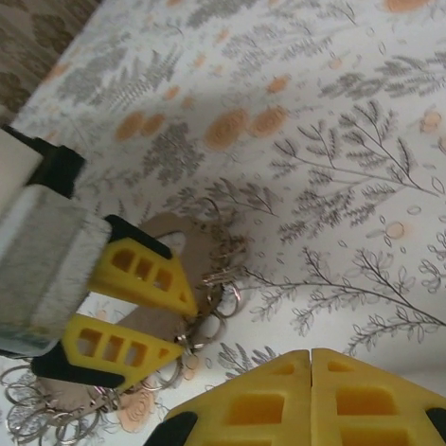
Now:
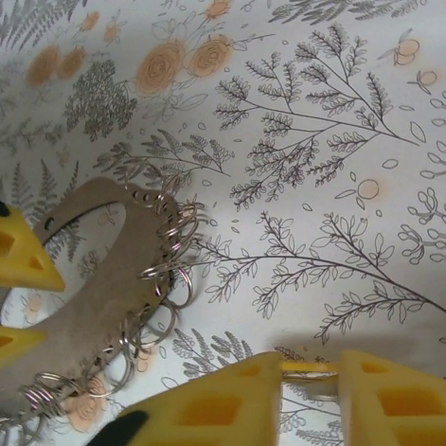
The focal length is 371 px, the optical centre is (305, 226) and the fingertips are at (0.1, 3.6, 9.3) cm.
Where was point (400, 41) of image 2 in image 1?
[425, 114]
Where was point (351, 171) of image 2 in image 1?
[381, 216]
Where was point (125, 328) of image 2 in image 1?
[178, 332]
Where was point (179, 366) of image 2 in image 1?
[222, 376]
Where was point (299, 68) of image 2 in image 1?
[341, 133]
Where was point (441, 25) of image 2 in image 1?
out of view
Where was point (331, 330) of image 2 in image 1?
[358, 347]
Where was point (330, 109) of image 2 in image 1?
[365, 165]
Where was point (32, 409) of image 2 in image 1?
[91, 404]
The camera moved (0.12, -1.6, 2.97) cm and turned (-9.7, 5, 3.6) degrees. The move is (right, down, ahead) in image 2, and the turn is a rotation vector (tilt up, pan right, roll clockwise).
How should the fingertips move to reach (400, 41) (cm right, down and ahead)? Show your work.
Same point in image 1: (425, 114)
Lens distortion: small
Corrected for the turn = (425, 114) rotated by (9.7, -5, -3.6) degrees = (388, 38)
Disparity in x = 388 - 400 = -12 px
Pixels from centre = 388 - 305 = 83 px
Depth = (focal length * move right - pixels from centre * move ahead) / disparity = (371 * 0.12 - 83 * 2.97) / (-12) = (44.52 - 246.51) / (-12) = -201.99 / (-12) = 16.8 cm
Right of the camera = (x - centre x) * depth / focal length = (400 - 305) * 16.8 / 371 = 4.3 cm
Down from the camera = (y - centre y) * depth / focal length = (41 - 226) * 16.8 / 371 = -8.4 cm
Offset = (right, down, depth) - fingertips = (4.3, -8.4, 16.8) - (0.1, 3.6, 9.3) = (4.2, -12.0, 7.5) cm
If I closed now, would that point be between the fingertips? no
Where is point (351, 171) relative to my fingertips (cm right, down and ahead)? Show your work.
Same point in image 1: (381, 216)
Lens distortion: small
Corrected for the turn = (381, 216) rotated by (9.7, -5, -3.6) degrees = (346, 149)
Disparity in y = 149 - 171 = -22 px
Pixels from centre = 149 - 226 = -77 px
Depth = (focal length * move down - pixels from centre * move ahead) / disparity = (371 * (-1.6) - (-77) * 2.97) / (-22) = (-593.6 - (-228.69)) / (-22) = -364.91 / (-22) = 16.6 cm
Right of the camera = (x - centre x) * depth / focal length = (351 - 305) * 16.6 / 371 = 2.1 cm
Down from the camera = (y - centre y) * depth / focal length = (171 - 226) * 16.6 / 371 = -2.5 cm
Offset = (right, down, depth) - fingertips = (2.1, -2.5, 16.6) - (0.1, 3.6, 9.3) = (2.0, -6.1, 7.3) cm
If I closed now, would that point be between the fingertips? no
